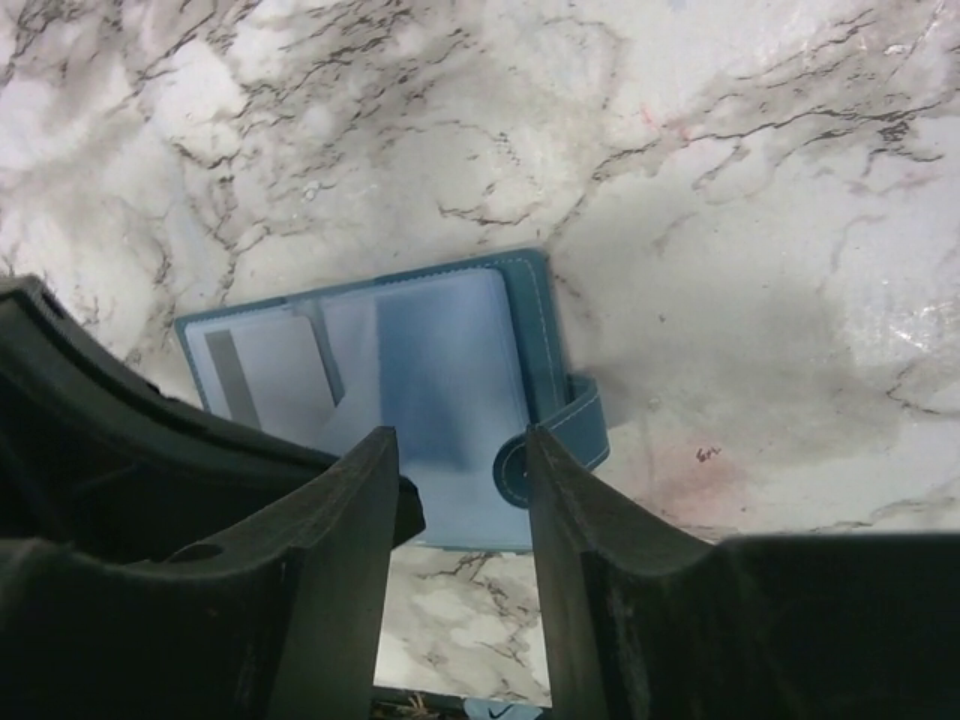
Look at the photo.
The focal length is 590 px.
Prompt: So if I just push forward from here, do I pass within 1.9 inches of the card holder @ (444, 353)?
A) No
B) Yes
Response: B

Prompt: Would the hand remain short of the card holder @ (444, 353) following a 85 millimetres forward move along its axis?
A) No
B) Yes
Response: A

